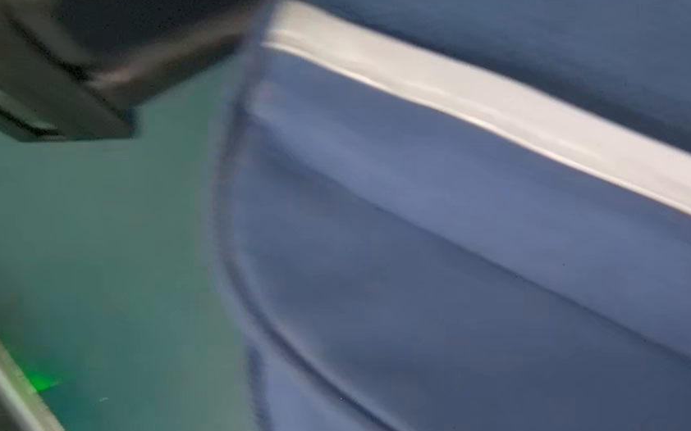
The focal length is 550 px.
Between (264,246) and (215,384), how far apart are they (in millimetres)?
184

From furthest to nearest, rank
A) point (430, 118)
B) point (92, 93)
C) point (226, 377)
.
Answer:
point (226, 377)
point (92, 93)
point (430, 118)

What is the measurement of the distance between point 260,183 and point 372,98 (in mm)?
27

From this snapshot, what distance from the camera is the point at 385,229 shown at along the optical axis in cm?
10.1

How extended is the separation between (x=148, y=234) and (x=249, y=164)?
0.691 ft

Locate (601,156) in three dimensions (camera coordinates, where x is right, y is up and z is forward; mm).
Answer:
(40, 9, 81)

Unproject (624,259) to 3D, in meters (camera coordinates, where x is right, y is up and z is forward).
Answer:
(0.043, -0.006, 0.078)

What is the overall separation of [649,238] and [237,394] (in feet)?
0.73

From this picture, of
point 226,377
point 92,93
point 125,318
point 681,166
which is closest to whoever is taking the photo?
point 681,166

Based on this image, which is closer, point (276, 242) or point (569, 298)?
point (569, 298)

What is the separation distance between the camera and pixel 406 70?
101mm

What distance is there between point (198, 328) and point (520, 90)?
0.23 m

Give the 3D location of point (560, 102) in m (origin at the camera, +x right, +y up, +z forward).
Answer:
(0.035, 0.017, 0.087)

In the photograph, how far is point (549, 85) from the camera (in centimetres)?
9.0

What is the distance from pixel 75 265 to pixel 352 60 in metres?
0.27

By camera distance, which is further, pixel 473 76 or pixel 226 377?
pixel 226 377

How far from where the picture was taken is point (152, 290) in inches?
11.88

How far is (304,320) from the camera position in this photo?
0.10m

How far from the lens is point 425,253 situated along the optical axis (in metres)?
0.10

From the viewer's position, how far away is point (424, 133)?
3.82 inches

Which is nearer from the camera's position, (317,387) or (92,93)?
(317,387)

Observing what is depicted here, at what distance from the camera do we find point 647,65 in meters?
0.08

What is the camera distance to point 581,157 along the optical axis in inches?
3.26
